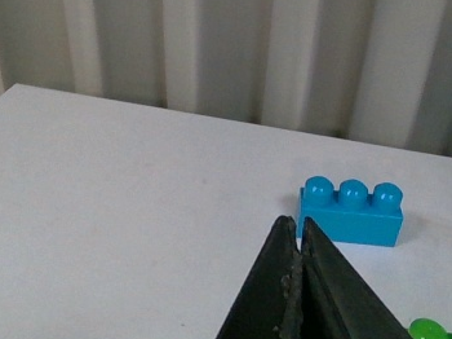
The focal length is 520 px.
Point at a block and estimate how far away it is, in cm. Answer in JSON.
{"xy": [353, 215], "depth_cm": 47.9}
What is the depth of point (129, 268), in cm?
46.4
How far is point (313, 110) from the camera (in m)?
0.714
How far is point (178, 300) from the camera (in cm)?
43.6
